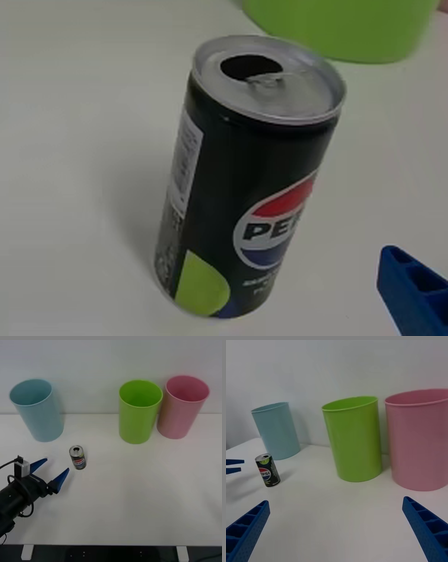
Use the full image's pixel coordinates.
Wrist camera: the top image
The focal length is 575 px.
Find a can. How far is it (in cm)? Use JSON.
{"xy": [251, 177], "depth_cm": 18.6}
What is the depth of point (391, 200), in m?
0.31
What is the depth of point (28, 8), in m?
0.42
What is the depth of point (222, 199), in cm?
19.4
